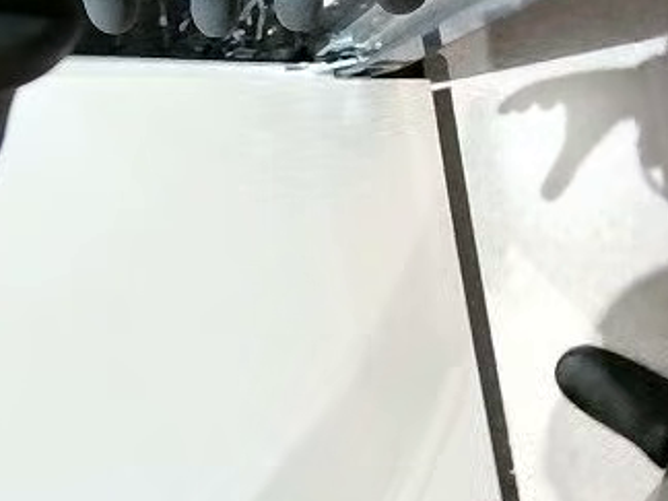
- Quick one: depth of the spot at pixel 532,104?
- 683 millimetres
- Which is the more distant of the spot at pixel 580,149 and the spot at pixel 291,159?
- the spot at pixel 580,149
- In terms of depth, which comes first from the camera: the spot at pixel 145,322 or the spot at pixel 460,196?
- the spot at pixel 145,322
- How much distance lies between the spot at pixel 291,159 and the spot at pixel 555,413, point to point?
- 433 millimetres
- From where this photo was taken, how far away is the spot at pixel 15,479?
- 251 millimetres
